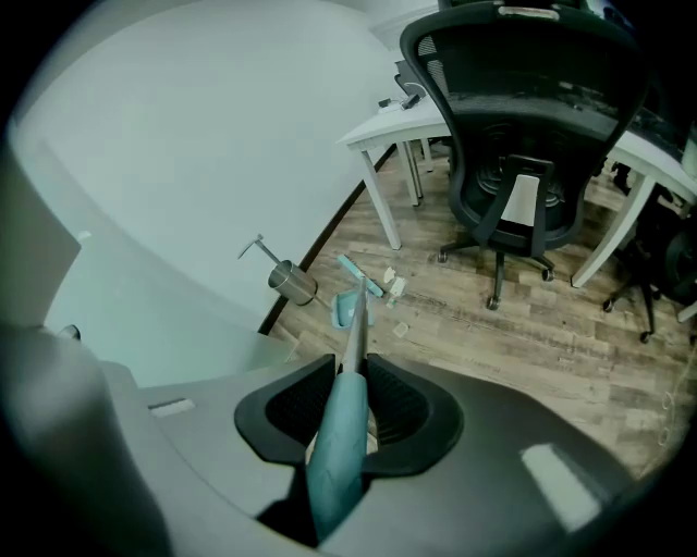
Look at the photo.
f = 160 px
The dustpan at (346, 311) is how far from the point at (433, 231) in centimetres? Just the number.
79.0

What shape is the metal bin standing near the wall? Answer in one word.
Cylindrical

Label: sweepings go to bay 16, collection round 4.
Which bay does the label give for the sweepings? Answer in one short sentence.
The sweepings go to bay 16.

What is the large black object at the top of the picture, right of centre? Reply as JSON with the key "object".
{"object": "office chair"}

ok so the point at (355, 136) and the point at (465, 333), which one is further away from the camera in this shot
point at (465, 333)

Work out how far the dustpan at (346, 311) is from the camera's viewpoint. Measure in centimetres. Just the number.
95.5

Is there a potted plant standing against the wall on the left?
No, there isn't.

